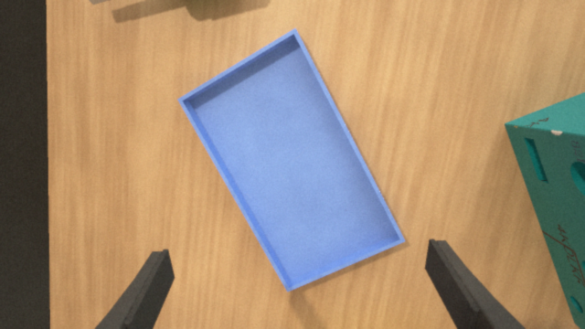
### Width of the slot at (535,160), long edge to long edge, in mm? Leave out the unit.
9

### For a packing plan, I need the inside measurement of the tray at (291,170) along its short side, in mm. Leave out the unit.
76

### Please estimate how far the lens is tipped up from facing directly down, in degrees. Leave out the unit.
13

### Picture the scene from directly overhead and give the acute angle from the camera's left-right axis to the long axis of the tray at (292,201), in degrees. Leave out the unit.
61

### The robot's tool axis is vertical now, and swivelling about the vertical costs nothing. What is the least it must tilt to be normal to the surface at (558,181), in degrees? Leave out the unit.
90

